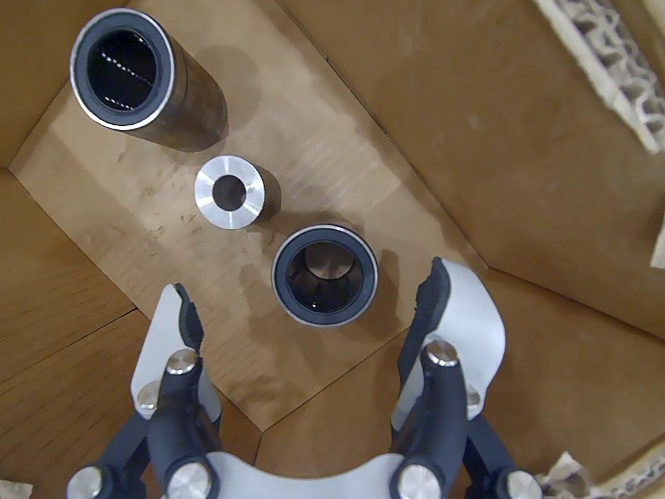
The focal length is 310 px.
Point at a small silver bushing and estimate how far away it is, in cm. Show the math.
Position in the image: (230, 191)
Opposite edges: (237, 156), (237, 228)
Apparent size = 228 − 156 = 72 px
Physical size ≈ 3.6 cm
Distance = focal length × physical size / apparent size = 310 × 3.6 / 72 = 15.5 cm
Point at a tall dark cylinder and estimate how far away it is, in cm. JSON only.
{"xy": [130, 91], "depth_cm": 15.5}
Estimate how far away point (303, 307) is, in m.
0.146
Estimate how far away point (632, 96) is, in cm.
5.0
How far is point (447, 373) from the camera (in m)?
0.075
